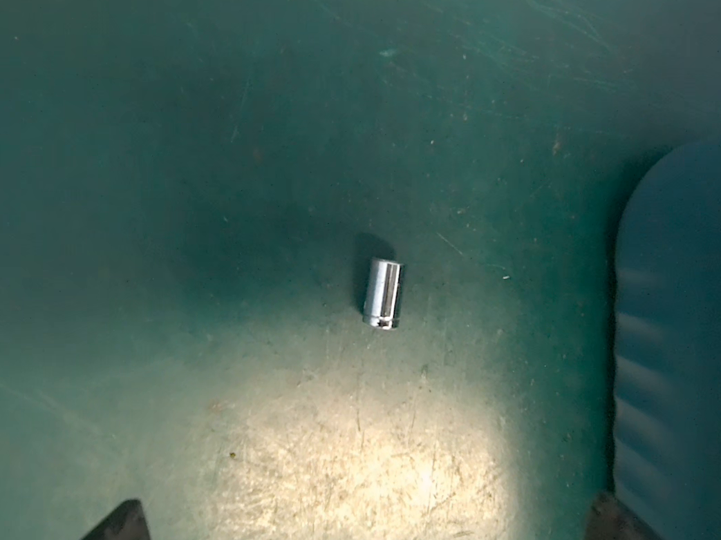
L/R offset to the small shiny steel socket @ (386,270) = 0.5 centimeters to the right.
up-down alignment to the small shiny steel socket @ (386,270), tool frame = 0.7 centimeters up.
